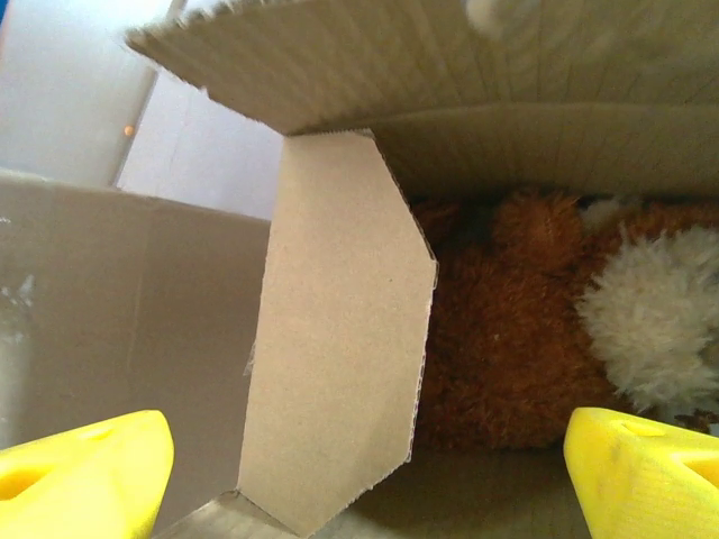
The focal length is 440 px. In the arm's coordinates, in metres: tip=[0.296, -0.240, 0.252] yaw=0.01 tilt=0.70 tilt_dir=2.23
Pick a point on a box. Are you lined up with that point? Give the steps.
Box: pixel (130, 294)
Spot straight below the gripper: (522, 347)
Offset right in the picture ≈ -0.180 m
Offset up in the picture ≈ 0.036 m
Picture right, in the arm's axes = (cos(yaw), sin(yaw)) = (cos(0.01), sin(0.01)) = (1.000, 0.010)
Picture up, in the arm's axes = (-sin(yaw), cos(yaw)) = (-0.010, 1.000)
Move = offset right × picture right + offset up × picture up = -0.180 × (1.000, 0.010) + 0.036 × (-0.010, 1.000) = (-0.180, 0.034) m
Target = tip + move = (0.296, -0.240) + (-0.180, 0.034) = (0.116, -0.206) m
Length of the move = √((-0.180)² + 0.034²) = 0.183 m
Lined up (within 0.02 m)? 0.183 ≥ 0.02, so no
